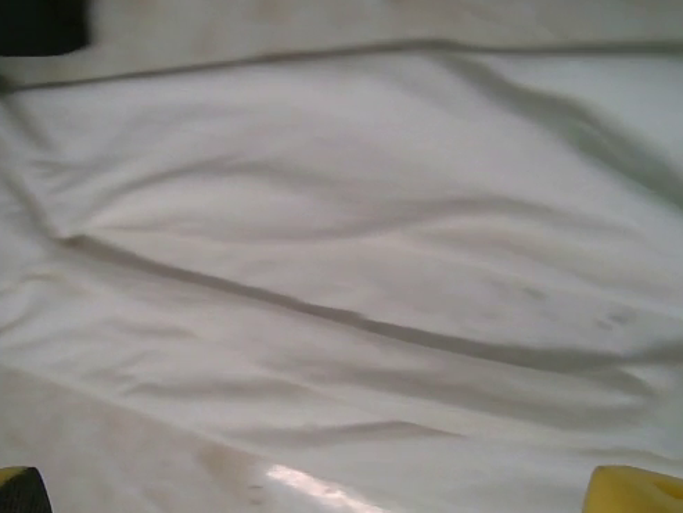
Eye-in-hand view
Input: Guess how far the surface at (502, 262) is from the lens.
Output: Maybe 25cm.
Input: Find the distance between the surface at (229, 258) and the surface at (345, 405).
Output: About 11cm apart.
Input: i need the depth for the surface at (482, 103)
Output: It's about 26cm away.
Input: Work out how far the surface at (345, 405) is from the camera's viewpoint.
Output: Maybe 29cm.
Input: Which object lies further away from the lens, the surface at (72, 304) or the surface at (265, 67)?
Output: The surface at (72, 304) is the more distant one.
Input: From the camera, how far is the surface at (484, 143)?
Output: Close to 26cm.
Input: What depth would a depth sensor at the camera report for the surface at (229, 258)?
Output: Maybe 33cm.
